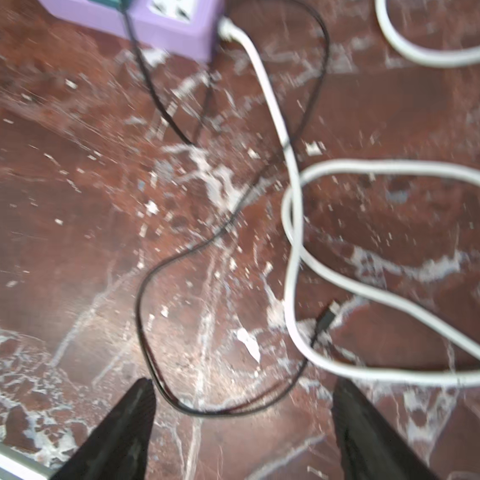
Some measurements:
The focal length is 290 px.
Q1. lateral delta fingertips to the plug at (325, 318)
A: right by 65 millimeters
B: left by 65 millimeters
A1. A

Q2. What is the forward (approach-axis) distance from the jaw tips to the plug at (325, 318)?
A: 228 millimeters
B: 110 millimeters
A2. B

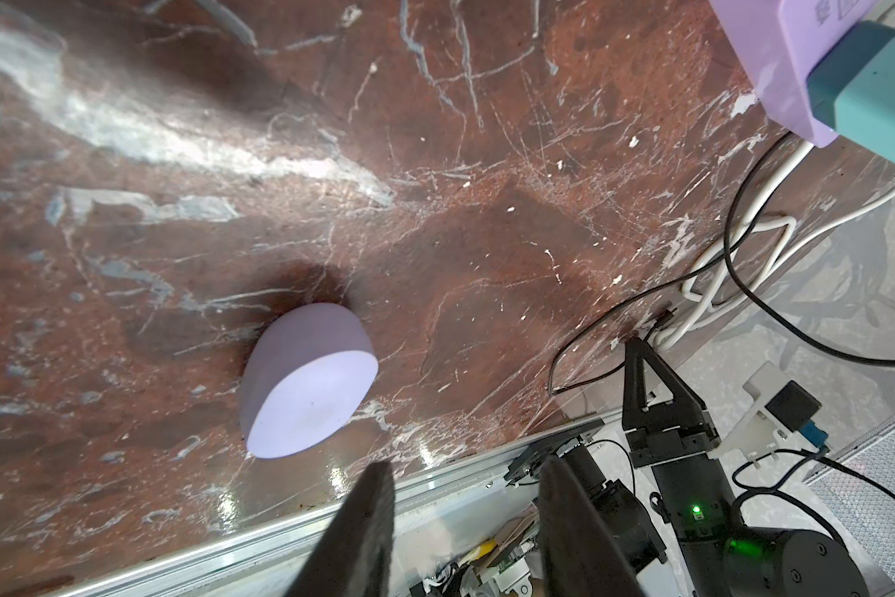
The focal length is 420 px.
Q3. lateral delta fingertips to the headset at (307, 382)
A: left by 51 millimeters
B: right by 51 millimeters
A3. A

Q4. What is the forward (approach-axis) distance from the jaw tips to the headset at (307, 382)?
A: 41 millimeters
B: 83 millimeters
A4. A

